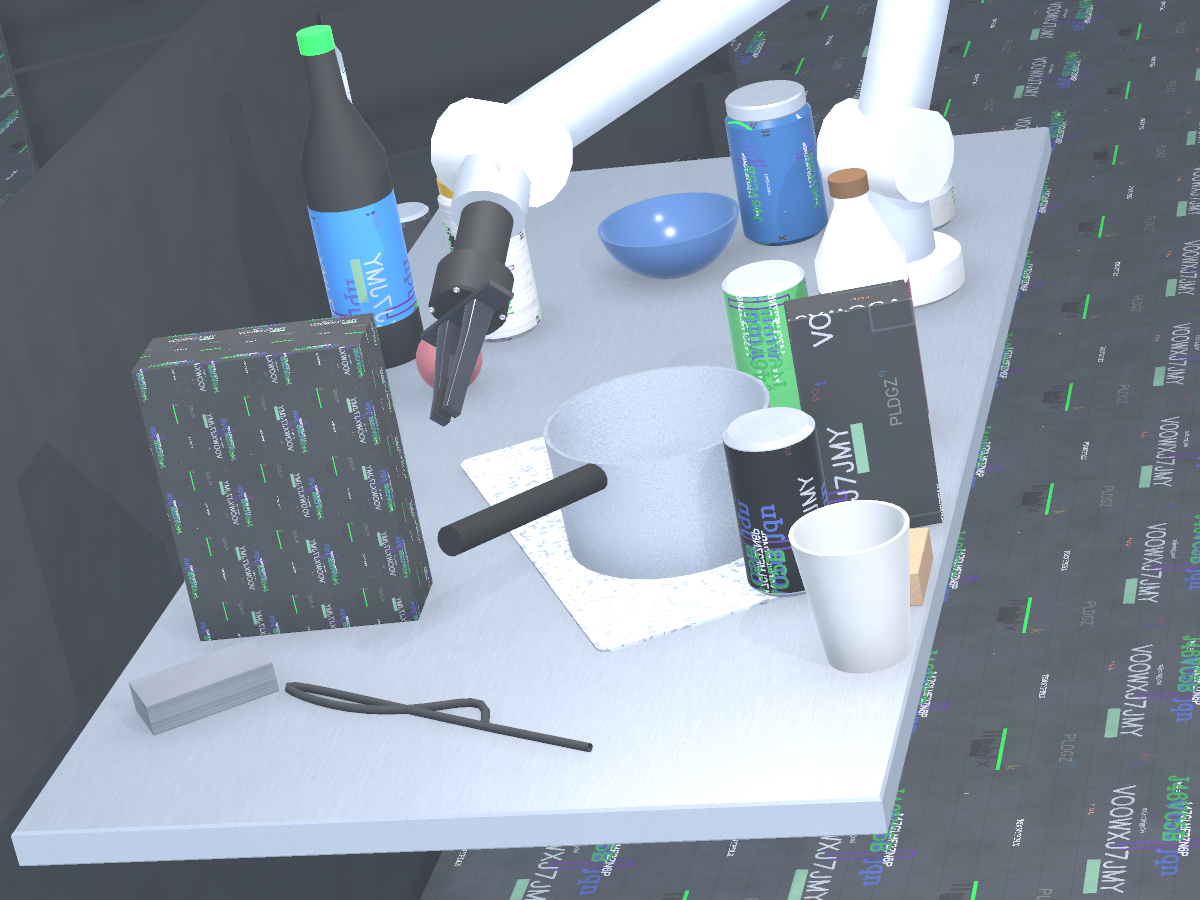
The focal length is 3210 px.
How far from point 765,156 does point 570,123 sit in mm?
337

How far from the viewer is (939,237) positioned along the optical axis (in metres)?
2.772

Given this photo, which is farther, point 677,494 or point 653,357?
point 653,357

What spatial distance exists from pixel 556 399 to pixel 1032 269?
2012mm

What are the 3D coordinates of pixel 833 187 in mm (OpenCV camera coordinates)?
(175, -197, 2415)

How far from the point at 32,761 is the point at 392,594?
0.335 meters

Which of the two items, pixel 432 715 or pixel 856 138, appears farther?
pixel 856 138

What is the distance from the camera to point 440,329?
8.204ft

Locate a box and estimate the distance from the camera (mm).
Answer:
(867, 396), 2303 mm

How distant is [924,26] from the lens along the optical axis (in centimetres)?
268.3

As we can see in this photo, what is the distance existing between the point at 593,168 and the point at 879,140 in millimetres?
1712

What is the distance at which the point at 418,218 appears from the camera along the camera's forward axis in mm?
4190

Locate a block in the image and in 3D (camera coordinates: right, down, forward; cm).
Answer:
(203, 686), at (-28.0, 16.7, 227.1)

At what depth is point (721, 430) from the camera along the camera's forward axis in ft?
8.070

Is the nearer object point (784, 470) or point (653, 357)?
point (784, 470)

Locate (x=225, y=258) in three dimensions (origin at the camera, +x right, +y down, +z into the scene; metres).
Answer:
(-0.341, -0.174, 2.925)

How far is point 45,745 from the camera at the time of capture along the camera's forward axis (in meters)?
2.493

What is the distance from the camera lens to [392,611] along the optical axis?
2358 millimetres

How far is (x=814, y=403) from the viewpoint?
230.4cm
